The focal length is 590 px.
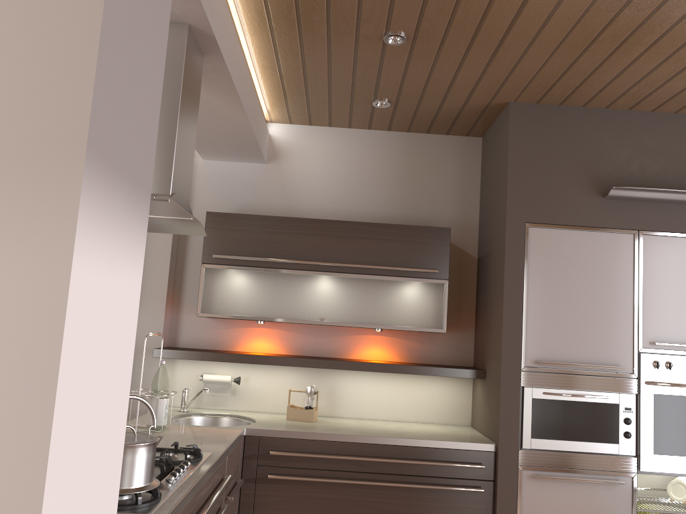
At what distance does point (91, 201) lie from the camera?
45.7 inches

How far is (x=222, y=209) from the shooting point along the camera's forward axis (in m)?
3.70

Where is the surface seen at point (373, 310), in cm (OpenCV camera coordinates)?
(17, 30, 333)

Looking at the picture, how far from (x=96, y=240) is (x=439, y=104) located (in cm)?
246

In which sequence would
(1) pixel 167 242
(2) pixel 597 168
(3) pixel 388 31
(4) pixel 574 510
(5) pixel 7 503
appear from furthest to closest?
(1) pixel 167 242
(2) pixel 597 168
(4) pixel 574 510
(3) pixel 388 31
(5) pixel 7 503

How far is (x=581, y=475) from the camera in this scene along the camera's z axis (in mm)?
2963

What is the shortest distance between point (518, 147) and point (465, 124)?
0.50 m

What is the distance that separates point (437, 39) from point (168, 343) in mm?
2301

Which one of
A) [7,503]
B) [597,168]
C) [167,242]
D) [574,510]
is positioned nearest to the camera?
[7,503]

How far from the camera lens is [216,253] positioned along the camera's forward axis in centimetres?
335

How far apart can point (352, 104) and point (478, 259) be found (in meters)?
1.21

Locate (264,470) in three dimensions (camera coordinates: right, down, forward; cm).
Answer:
(-39, 107, 297)

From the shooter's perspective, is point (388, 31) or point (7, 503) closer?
point (7, 503)

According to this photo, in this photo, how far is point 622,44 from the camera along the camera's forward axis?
8.22 ft

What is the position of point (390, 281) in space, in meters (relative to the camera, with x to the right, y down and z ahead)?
(0.27, 0.14, 3.35)

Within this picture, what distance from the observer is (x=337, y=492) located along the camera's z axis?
2965mm

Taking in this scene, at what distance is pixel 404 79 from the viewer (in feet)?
9.81

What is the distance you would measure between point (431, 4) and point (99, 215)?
164cm

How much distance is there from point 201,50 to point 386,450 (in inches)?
80.8

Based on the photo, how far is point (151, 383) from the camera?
342cm

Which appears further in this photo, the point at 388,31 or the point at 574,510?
the point at 574,510

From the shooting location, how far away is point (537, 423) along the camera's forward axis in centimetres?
298

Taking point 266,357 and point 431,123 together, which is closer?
point 266,357
